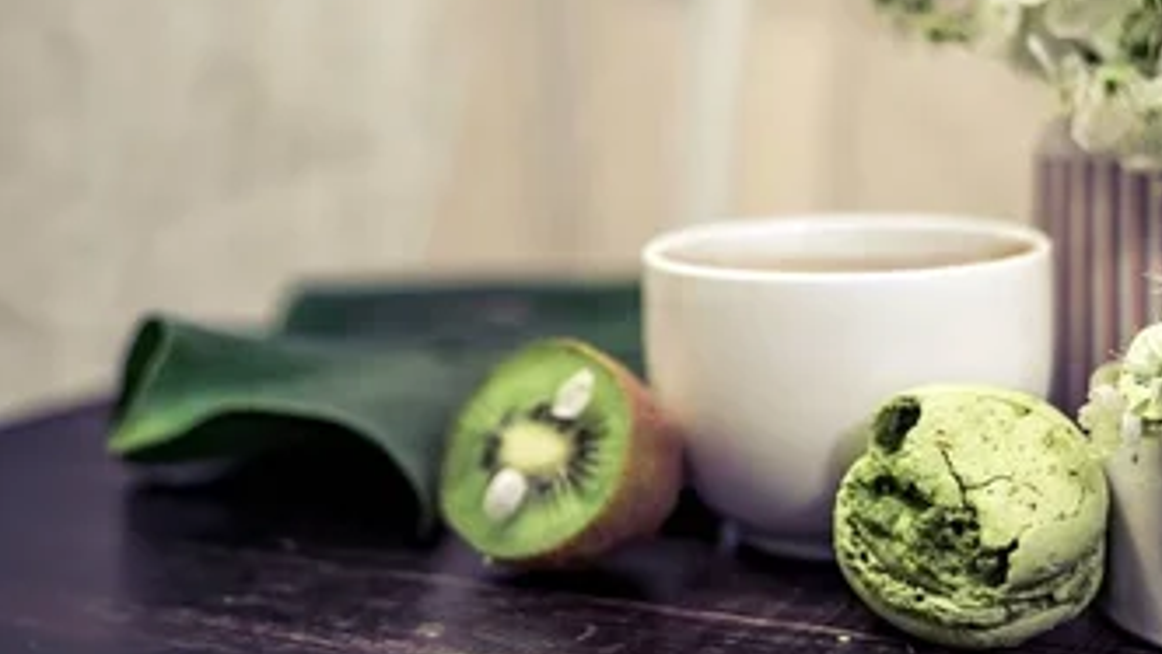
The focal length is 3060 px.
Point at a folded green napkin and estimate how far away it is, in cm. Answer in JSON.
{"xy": [351, 372], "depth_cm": 69.9}
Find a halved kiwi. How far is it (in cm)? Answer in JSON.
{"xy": [558, 459], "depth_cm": 62.3}
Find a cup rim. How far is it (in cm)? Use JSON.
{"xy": [845, 222], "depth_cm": 66.2}
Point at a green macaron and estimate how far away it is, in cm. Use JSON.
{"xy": [974, 515], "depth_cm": 55.9}
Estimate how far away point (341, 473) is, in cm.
70.1
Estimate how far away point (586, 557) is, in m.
0.61
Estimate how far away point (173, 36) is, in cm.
90.5
